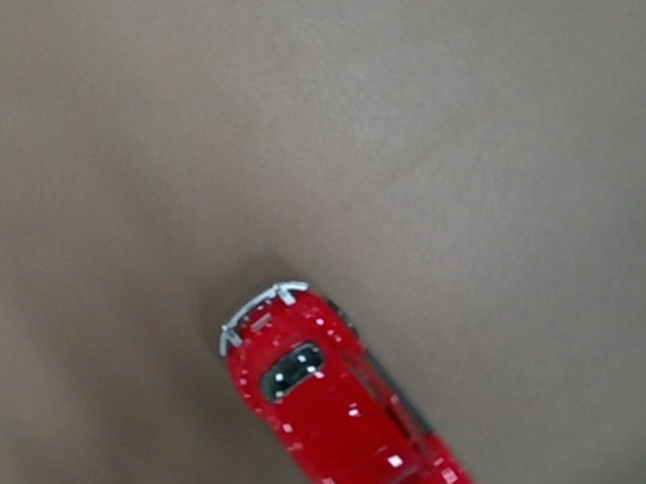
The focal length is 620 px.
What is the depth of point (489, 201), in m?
0.220
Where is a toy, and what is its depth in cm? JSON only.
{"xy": [305, 372], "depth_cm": 20.5}
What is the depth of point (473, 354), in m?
0.230
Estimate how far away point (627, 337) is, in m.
0.225
